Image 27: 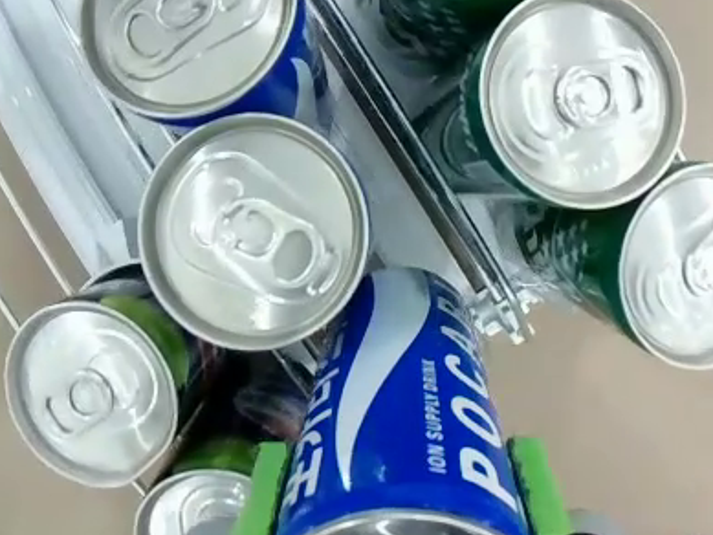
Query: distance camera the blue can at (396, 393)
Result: about 13.3 cm
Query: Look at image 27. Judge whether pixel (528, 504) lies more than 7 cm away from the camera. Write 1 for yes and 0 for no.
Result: 1
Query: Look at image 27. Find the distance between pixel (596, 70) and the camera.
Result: about 13.9 cm
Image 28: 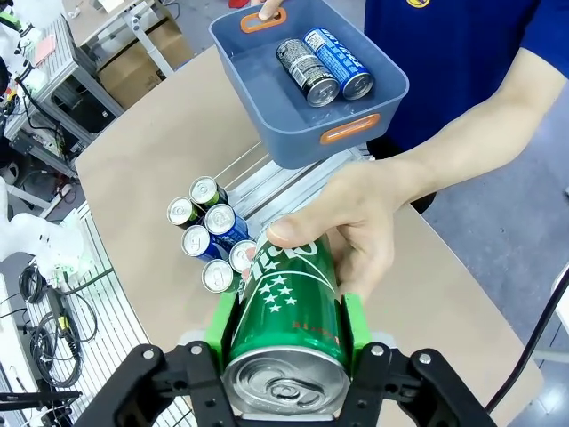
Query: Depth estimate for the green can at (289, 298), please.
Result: about 12.4 cm
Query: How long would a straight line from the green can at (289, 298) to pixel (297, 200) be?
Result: about 51.8 cm
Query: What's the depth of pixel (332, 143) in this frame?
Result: about 39.5 cm
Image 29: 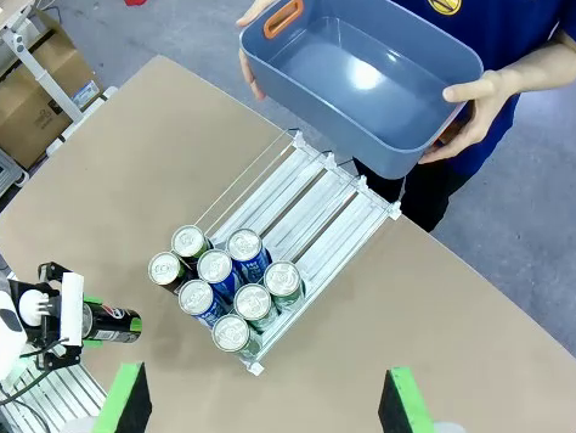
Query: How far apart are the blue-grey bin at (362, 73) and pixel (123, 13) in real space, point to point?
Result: about 226.6 cm
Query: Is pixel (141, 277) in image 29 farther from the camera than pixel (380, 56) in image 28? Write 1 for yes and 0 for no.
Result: 1
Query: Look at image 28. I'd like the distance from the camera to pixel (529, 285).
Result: about 126.4 cm
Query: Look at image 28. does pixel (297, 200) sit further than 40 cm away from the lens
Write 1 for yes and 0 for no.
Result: 1
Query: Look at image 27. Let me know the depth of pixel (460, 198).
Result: about 27.8 cm
